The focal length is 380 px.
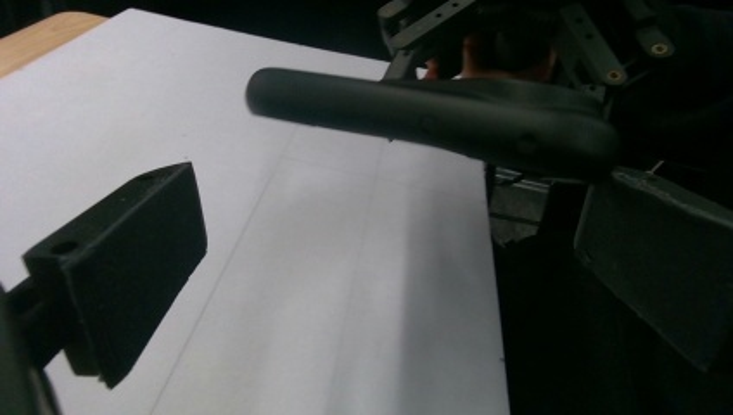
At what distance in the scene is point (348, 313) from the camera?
25.9cm

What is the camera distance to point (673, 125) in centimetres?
30.6

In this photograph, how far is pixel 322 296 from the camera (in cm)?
26.4

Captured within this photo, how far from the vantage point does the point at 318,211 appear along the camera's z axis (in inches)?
12.56

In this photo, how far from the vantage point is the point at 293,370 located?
0.226 metres

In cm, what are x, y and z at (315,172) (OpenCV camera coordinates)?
(-4.8, -3.4, 35.4)

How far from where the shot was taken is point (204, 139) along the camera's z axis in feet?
1.187

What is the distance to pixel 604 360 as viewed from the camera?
253 millimetres

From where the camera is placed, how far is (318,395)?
21.9 cm

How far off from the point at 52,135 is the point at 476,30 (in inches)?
14.48

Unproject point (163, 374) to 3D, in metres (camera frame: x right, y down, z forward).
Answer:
(-0.117, 0.096, 0.214)

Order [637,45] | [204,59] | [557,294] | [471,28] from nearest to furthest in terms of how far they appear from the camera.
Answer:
[637,45]
[471,28]
[557,294]
[204,59]

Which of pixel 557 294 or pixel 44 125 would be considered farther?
pixel 44 125

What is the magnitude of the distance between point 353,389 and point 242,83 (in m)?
0.360

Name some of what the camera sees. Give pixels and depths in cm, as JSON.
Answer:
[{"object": "case", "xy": [433, 108], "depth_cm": 9.4}]

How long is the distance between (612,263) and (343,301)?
20.4cm

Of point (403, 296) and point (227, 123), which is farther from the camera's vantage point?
point (227, 123)
